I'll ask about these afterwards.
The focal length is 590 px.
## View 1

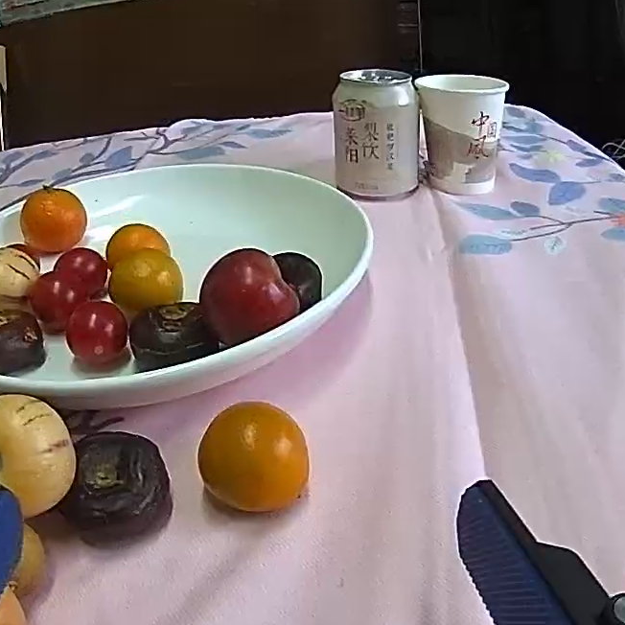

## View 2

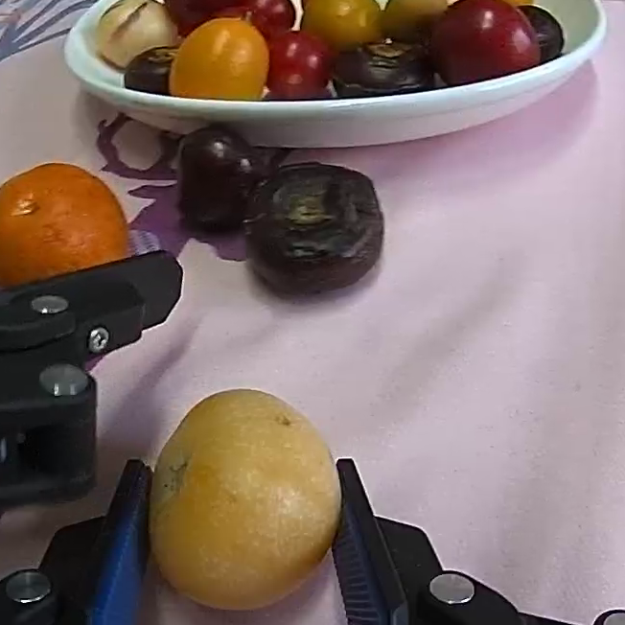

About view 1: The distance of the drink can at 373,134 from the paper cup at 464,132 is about 6.9 cm.
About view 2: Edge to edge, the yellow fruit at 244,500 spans 3.6 cm.
